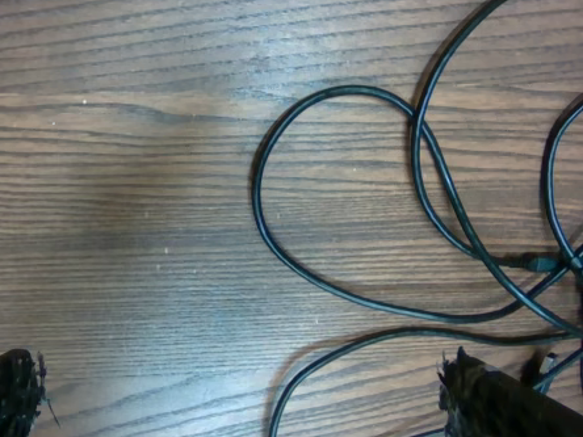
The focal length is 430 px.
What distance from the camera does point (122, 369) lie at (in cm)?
24.3

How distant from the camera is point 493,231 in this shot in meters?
0.265

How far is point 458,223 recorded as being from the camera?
0.852ft

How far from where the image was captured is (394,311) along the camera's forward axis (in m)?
0.264

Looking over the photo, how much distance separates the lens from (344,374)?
271 millimetres

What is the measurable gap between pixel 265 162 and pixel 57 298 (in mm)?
139

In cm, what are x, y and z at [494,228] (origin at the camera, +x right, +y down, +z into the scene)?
(11.9, 0.6, 26.5)

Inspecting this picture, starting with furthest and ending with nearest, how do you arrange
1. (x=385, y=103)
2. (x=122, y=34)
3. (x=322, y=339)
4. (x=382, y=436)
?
(x=382, y=436) → (x=322, y=339) → (x=385, y=103) → (x=122, y=34)

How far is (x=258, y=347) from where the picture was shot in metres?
0.255

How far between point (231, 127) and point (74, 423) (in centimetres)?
20.2

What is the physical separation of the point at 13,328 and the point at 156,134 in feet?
0.453

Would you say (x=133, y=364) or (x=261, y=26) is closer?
(x=261, y=26)

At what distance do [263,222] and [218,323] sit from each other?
0.067 meters

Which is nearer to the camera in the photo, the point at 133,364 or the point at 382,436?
the point at 133,364

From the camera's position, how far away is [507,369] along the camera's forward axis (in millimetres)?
291

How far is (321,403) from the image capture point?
273 millimetres

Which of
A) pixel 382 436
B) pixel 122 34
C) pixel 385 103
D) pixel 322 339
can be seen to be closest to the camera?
pixel 122 34

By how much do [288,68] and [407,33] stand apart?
0.065 metres

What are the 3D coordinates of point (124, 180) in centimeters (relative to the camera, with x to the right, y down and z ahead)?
(-8.9, -2.0, 21.9)

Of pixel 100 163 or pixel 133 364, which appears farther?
pixel 133 364

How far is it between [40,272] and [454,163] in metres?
0.239

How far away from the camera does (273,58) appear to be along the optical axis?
219 millimetres

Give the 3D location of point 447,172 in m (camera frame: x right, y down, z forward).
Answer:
(0.085, -0.025, 0.246)
